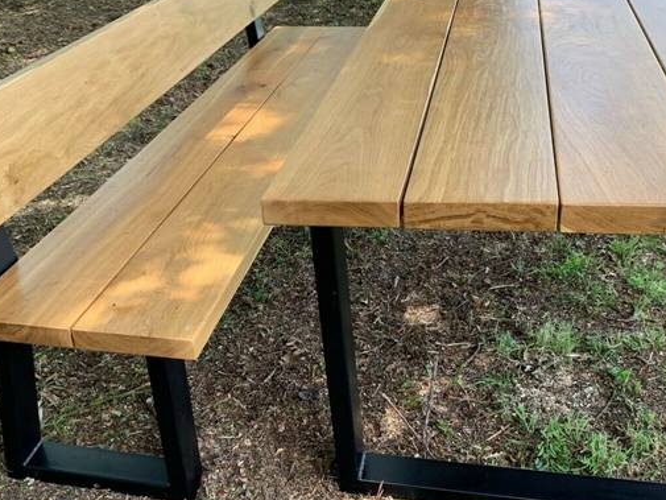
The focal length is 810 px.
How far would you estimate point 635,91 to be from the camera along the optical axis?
1.76 metres

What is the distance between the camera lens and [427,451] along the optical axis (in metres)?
2.15

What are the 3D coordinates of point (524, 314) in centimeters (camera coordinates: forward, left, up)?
(269, -62, -21)

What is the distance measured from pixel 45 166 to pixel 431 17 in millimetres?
1221

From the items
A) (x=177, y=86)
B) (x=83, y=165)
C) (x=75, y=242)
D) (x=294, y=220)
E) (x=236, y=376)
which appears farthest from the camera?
(x=177, y=86)

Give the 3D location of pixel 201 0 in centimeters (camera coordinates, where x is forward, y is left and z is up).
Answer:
(281, 46, 86)

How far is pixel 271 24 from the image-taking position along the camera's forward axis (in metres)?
5.26

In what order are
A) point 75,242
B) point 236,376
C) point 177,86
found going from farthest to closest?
point 177,86 → point 236,376 → point 75,242

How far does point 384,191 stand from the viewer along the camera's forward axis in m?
1.40

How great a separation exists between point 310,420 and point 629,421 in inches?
33.4

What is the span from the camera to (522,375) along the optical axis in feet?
7.88

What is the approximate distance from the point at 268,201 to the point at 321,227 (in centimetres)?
28

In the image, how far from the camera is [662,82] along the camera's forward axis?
1803 mm

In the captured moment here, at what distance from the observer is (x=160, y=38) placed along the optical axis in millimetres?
2497

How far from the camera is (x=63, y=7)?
227 inches

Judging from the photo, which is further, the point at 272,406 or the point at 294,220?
the point at 272,406

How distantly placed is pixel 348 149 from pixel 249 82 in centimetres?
157

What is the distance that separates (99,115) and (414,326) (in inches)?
46.8

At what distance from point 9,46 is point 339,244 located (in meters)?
3.94

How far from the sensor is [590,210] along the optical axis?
1.31 m

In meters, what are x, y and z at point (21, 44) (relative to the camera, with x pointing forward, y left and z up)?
(4.93, 1.93, 1.28)

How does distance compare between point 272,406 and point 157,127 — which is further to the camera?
point 157,127
